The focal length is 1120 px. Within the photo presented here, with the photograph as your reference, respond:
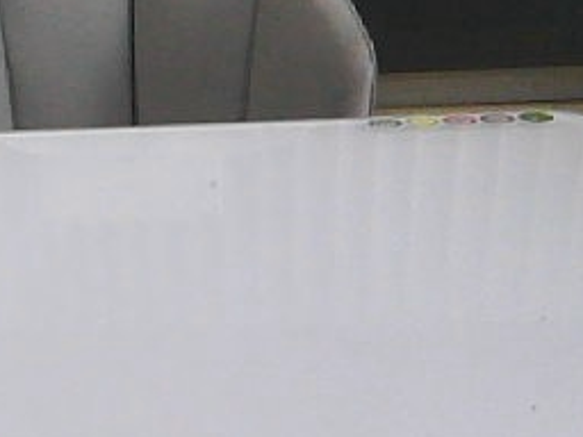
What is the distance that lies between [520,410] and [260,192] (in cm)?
28.7

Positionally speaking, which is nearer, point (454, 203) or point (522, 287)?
point (522, 287)

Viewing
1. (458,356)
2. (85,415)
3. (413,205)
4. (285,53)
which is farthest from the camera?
(285,53)

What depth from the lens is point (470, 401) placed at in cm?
50.4

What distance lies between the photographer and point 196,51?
1.14 meters

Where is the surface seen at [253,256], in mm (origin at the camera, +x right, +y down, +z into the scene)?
(-21, 21, 646)

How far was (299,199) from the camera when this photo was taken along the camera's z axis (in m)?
0.73

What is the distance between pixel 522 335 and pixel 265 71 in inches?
23.28

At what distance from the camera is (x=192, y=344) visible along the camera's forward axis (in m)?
0.55

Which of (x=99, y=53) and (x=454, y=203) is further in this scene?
(x=99, y=53)

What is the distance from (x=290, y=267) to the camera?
2.078ft

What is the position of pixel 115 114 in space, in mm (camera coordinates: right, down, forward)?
(-183, -109, 1162)

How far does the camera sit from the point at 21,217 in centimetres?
69.8

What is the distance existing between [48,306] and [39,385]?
0.276ft

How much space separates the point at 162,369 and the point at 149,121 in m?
0.67

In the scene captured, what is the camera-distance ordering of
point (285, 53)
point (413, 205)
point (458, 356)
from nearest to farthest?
point (458, 356), point (413, 205), point (285, 53)

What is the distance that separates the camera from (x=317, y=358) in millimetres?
538

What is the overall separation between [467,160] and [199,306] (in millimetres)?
279

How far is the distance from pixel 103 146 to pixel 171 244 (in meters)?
0.19

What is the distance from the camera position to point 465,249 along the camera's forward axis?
2.163 ft

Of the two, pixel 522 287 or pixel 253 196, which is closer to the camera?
pixel 522 287

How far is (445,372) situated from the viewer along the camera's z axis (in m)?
0.53

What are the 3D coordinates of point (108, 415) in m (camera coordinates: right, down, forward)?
(-0.080, 0.087, 0.485)
